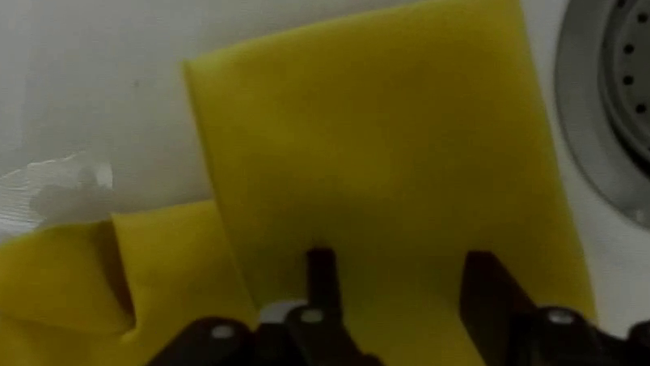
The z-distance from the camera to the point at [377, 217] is 6.3 in.
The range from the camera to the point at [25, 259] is 6.6 in.
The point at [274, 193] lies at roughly 6.1 in from the camera.
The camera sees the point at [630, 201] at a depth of 7.3 in.
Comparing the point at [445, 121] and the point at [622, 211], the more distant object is the point at [622, 211].
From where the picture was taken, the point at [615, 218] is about 7.4 in away.
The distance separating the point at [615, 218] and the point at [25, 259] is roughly 7.0 in.
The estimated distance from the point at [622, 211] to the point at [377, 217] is 3.2 in.
